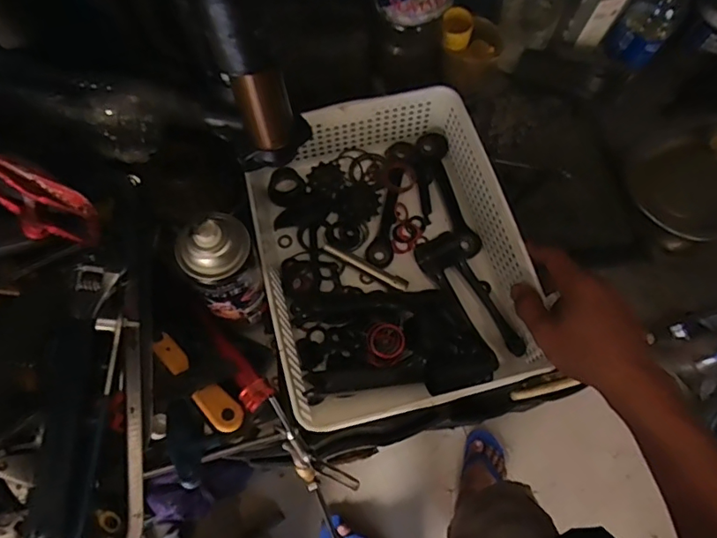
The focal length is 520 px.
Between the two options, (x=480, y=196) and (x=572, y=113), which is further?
(x=572, y=113)

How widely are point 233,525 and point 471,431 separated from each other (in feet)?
2.10

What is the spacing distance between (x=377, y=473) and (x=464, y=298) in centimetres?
87.9

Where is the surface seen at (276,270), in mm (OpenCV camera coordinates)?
(-91, 1, 575)

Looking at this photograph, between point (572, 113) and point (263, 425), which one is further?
point (572, 113)

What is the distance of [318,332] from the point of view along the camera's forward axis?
21.53 inches

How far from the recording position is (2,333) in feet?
1.54

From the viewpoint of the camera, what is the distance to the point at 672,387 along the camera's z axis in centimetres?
39.8

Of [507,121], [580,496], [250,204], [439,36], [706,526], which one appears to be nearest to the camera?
[706,526]

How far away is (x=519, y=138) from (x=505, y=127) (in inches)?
0.86

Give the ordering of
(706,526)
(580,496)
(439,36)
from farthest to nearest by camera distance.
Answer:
(580,496) → (439,36) → (706,526)

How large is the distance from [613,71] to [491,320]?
390mm

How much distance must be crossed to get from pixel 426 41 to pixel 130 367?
452 mm

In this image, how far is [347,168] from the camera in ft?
2.04

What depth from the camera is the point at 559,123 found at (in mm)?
674

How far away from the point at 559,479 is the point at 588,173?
93.8cm

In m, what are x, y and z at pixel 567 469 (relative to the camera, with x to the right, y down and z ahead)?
(0.513, 0.492, 1.277)

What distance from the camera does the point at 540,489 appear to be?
1.33m

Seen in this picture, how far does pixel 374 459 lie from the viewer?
1.31 m

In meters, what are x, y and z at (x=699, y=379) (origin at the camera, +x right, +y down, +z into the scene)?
(0.870, 0.282, 1.328)

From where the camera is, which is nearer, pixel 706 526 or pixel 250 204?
pixel 706 526

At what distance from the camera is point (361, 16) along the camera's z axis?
20.53 inches

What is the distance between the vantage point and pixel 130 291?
506 mm
